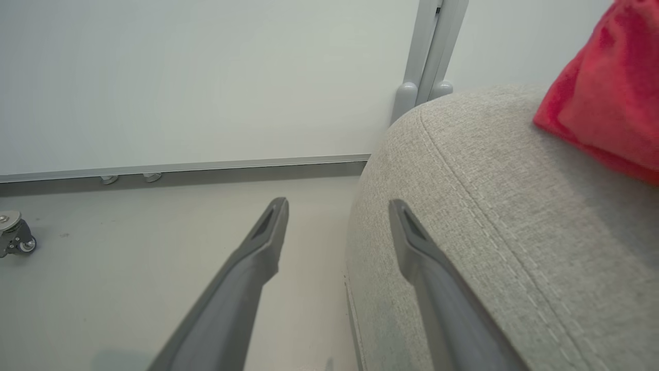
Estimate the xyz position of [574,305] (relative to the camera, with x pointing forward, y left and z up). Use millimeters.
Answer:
(82, -84, -42)

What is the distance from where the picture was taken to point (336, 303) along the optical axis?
1.235ft

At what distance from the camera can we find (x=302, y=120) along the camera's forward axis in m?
0.455

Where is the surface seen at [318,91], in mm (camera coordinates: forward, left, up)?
(421, 18, 156)

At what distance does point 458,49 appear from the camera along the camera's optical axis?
397 mm

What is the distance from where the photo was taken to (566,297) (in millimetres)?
85

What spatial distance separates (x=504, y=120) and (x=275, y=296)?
36.6cm

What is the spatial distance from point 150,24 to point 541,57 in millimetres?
610

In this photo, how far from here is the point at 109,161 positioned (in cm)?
46.1

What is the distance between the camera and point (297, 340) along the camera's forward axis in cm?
33.9

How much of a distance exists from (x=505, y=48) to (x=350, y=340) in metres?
0.512

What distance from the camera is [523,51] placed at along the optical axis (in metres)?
0.405

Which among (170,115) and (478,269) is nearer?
(478,269)

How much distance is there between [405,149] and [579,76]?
96 millimetres

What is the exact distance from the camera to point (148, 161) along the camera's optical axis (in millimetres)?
473

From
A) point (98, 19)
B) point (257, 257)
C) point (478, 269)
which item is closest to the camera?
point (257, 257)

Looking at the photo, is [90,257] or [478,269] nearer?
[478,269]
